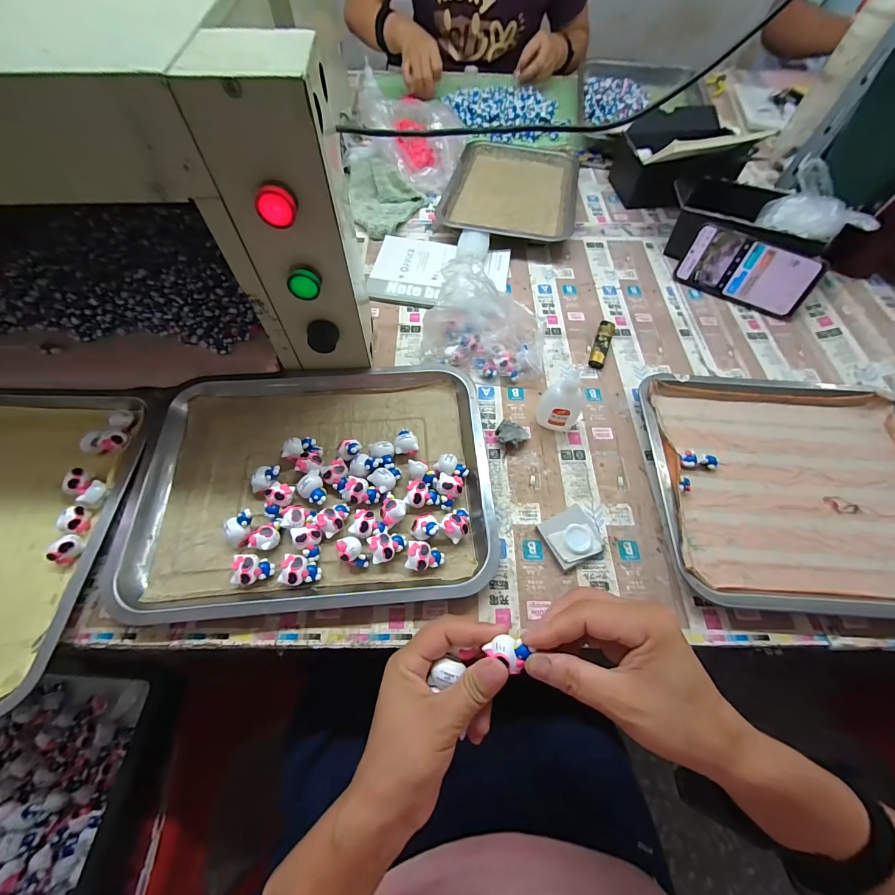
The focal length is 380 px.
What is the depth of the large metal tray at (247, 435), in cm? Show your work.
Opposite edges: (103, 562), (497, 529)
True size ~ 41.0 cm
Size in the image = sqrt((497 - 103)**2 + (562 - 529)**2) = 395 px
Depth = focal length * true size / size in the image = 380 * 41.0 / 395 = 39.4 cm
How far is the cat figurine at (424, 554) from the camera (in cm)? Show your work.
Opposite edges: (407, 556), (443, 556)
True size ~ 3.4 cm
Size in the image = 443 - 407 = 36 px
Depth = focal length * true size / size in the image = 380 * 3.4 / 36 = 35.9 cm
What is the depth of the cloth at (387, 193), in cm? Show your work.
Opposite edges: (349, 158), (409, 219)
True size ~ 14.4 cm
Size in the image = sqrt((409 - 349)**2 + (219 - 158)**2) = 86 px
Depth = focal length * true size / size in the image = 380 * 14.4 / 86 = 63.6 cm
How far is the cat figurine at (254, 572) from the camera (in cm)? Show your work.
Opposite edges: (231, 568), (273, 568)
True size ~ 3.8 cm
Size in the image = 273 - 231 = 42 px
Depth = focal length * true size / size in the image = 380 * 3.8 / 42 = 34.4 cm
